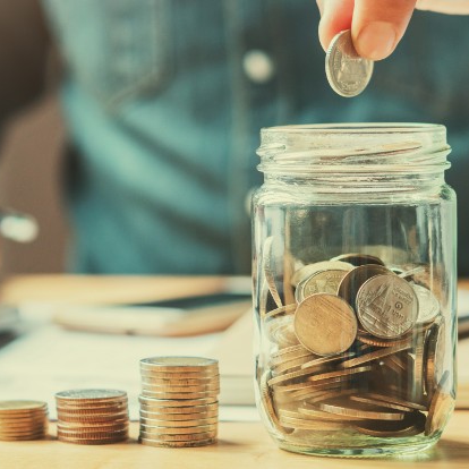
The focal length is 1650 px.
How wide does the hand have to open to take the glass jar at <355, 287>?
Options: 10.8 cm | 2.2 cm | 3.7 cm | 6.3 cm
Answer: 6.3 cm
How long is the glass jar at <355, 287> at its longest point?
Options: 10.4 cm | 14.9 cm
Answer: 10.4 cm
